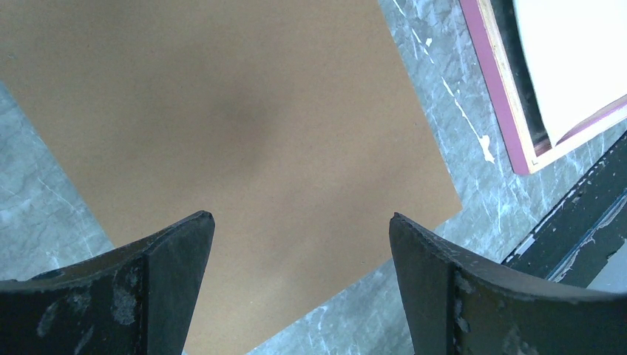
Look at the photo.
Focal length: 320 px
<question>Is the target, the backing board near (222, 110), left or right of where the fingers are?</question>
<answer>It's left for the backing board near (222, 110).</answer>
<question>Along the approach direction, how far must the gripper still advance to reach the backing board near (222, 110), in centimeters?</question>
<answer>13.3 cm more.</answer>
